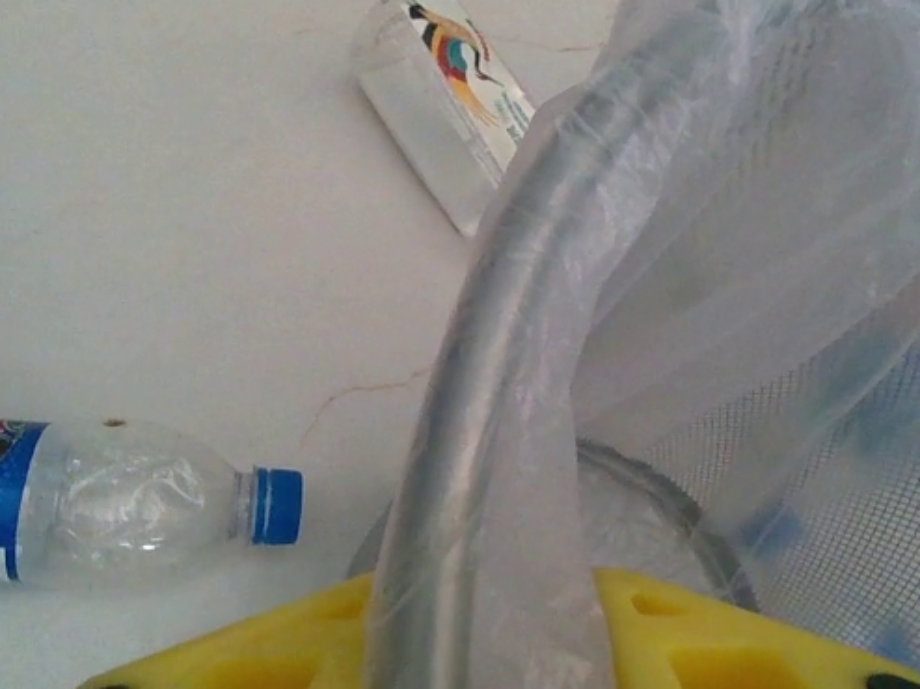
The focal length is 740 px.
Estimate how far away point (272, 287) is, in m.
0.36
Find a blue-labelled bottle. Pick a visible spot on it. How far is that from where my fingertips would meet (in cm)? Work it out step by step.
Where the fingertips would meet: at (497, 606), depth ≈ 9.4 cm
Blue-labelled bottle: at (64, 503), depth ≈ 25.4 cm
Ahead = object depth - fingertip depth = 25.4 - 9.4 = 16.0 cm
Right of the fingertips ≈ -14.9 cm
Down from the fingertips ≈ 2.4 cm
Total distance = √(ahead² + right² + down²) = √(16.0² + (-14.9)² + 2.4²) = 22.0 cm
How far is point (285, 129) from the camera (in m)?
0.40
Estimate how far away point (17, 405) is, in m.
0.30
